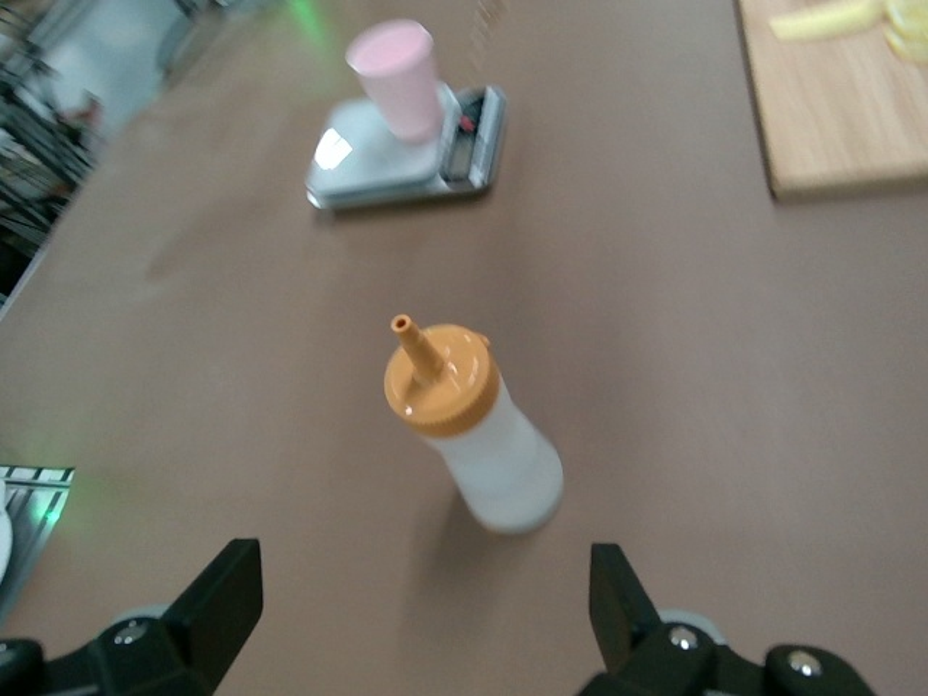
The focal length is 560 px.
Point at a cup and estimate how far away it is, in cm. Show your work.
Position in the image: (392, 57)
Edges: (372, 101), (434, 63)
Span in the image = √((434 − 372)² + (101 − 63)²) = 73 px
Physical span ≈ 6.7 cm
Depth = focal length × physical span / span in the image = 560 × 6.7 / 73 = 51.4 cm
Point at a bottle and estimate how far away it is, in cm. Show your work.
Position in the image: (445, 390)
Edges: (429, 445), (508, 396)
Span in the image = √((508 − 429)² + (445 − 396)²) = 93 px
Physical span ≈ 4.7 cm
Depth = focal length × physical span / span in the image = 560 × 4.7 / 93 = 28.3 cm
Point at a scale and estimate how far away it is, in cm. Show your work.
Position in the image: (363, 166)
Edges: (314, 155), (500, 134)
Span in the image = √((500 − 314)² + (155 − 134)²) = 187 px
Physical span ≈ 20.2 cm
Depth = focal length × physical span / span in the image = 560 × 20.2 / 187 = 60.5 cm
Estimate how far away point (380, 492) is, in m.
0.416
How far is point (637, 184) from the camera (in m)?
0.497
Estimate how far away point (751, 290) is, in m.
0.411
